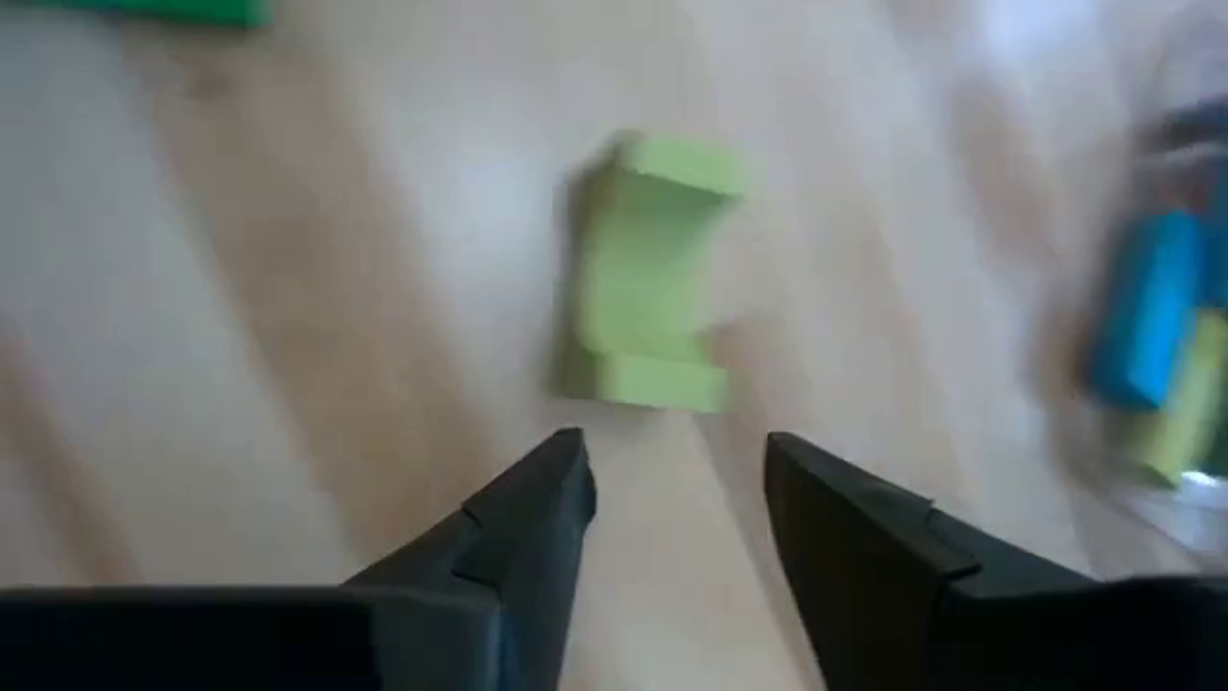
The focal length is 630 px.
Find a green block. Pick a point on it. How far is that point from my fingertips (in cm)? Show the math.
Where the fingertips would meet: at (682, 456), depth ≈ 10.9 cm
Green block: at (666, 183), depth ≈ 14.0 cm
Ahead = object depth − fingertip depth = 14.0 − 10.9 = 3.1 cm
Right of the fingertips ≈ 0.0 cm
Down from the fingertips ≈ -5.6 cm
Total distance = √(ahead² + right² + down²) = √(3.1² + 0.0² + (-5.6)²) = 6.4 cm
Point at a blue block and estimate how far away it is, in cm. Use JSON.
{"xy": [1157, 286], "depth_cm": 23.2}
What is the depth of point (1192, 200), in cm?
24.6
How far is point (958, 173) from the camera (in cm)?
21.9
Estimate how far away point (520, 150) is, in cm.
15.5
